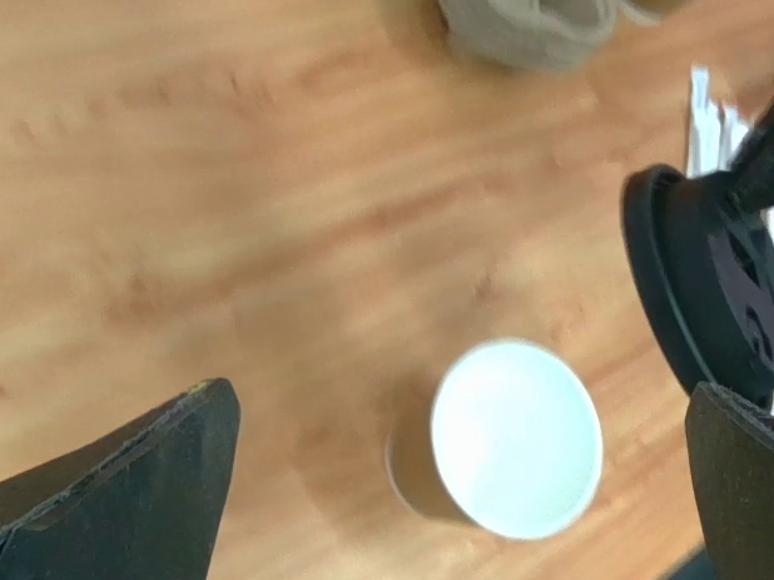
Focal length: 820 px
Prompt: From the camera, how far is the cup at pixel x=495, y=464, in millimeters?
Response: 363 millimeters

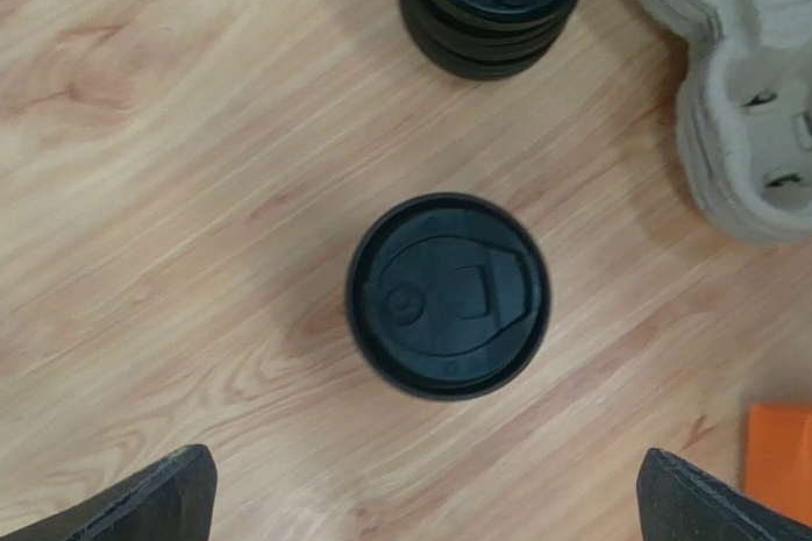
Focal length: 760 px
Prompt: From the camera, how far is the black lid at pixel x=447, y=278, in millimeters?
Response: 311 millimeters

